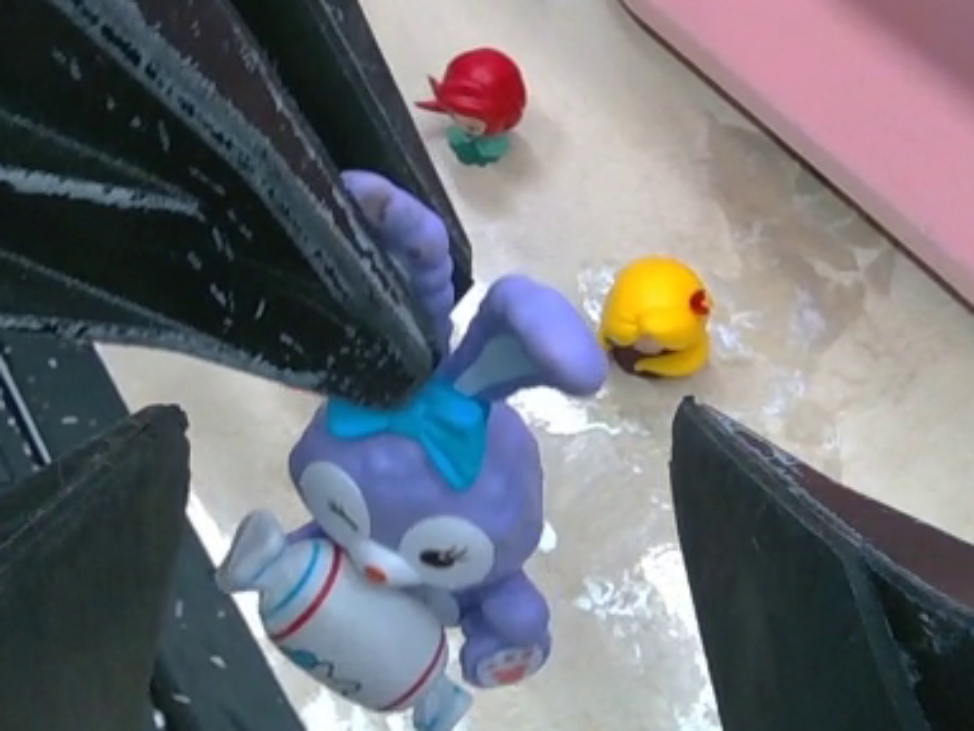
Distance between end-effector fingertips and the purple-blue bunny at (427, 486)? 1.0 inches
Which way is the yellow toy at (658, 303) from the fingertips, left or right, and how far? right: 3.0 inches
10 inches forward along the gripper axis — would that still leave it short of the yellow toy at (658, 303)? Yes or no? no
Distance of the blue bow at (440, 417) from the lens? 4.7 inches
